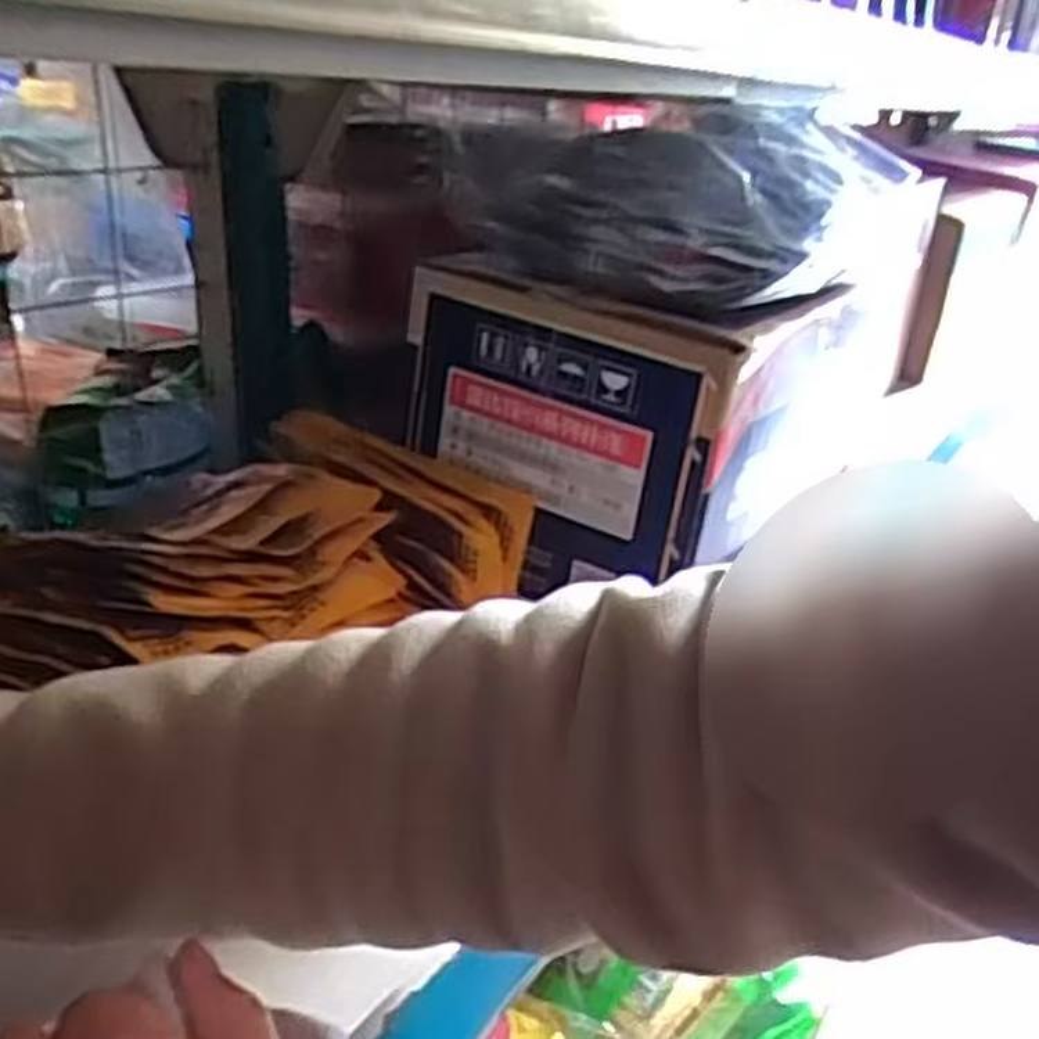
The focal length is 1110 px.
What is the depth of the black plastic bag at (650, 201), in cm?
58.3
